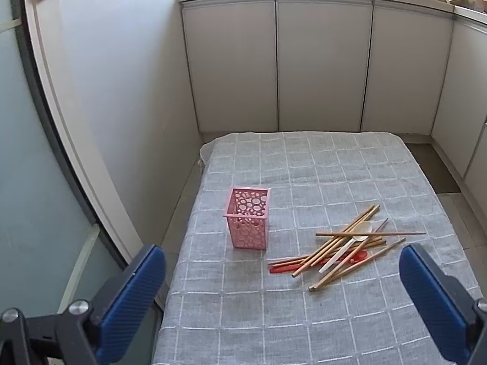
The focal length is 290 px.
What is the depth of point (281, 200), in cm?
64.1
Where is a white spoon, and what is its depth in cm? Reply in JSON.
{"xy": [352, 241], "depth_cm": 52.1}
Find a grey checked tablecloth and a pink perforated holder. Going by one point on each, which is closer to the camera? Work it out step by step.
Grey checked tablecloth: pixel (303, 337), depth ≈ 38.4 cm
Pink perforated holder: pixel (248, 218), depth ≈ 47.8 cm
Comparison: 38.4 < 47.8
Closer: grey checked tablecloth
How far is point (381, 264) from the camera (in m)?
0.491
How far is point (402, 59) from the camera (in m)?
1.065
